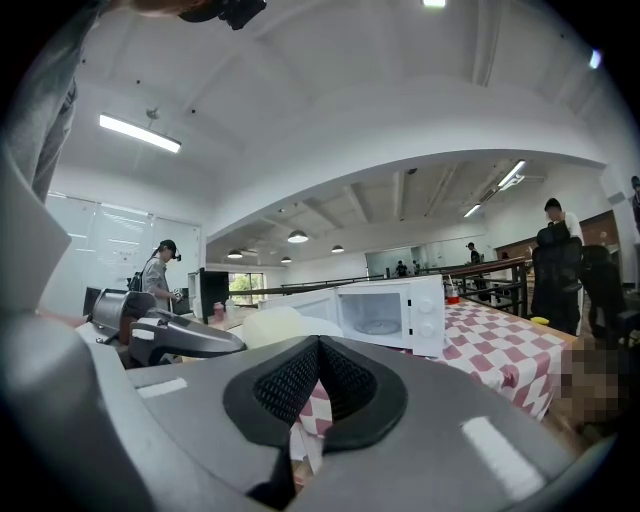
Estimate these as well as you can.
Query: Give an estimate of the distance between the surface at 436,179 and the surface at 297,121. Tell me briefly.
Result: About 3.92 meters.
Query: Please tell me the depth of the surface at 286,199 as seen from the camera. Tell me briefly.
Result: Estimated at 1.99 meters.
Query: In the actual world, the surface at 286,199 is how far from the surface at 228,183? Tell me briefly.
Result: They're about 1.81 meters apart.
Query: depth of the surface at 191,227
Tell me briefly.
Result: Roughly 2.51 meters.
